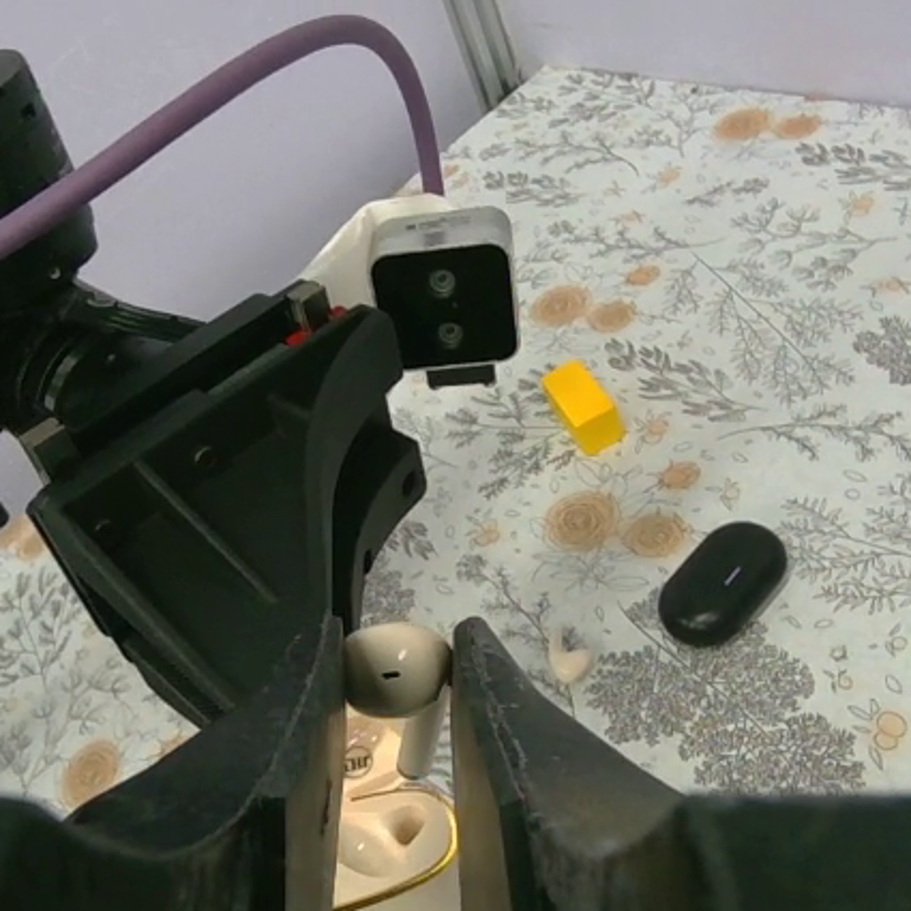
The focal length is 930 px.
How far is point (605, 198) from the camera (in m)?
0.662
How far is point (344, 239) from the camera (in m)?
0.265
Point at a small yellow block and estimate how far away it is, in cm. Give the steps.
Location: (573, 391)
Opposite edges: (558, 366), (608, 444)
Span in the image = √((608 − 558)² + (444 − 366)²) = 93 px
True span ≈ 5.3 cm
Distance from the camera = focal length × true span / span in the image = 930 × 5.3 / 93 = 53.0 cm
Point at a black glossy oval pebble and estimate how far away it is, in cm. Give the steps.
Location: (725, 579)
Opposite edges: (674, 638), (771, 532)
Span in the image = √((771 − 674)² + (638 − 532)²) = 144 px
True span ≈ 6.5 cm
Distance from the camera = focal length × true span / span in the image = 930 × 6.5 / 144 = 42.0 cm
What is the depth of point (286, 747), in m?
0.091
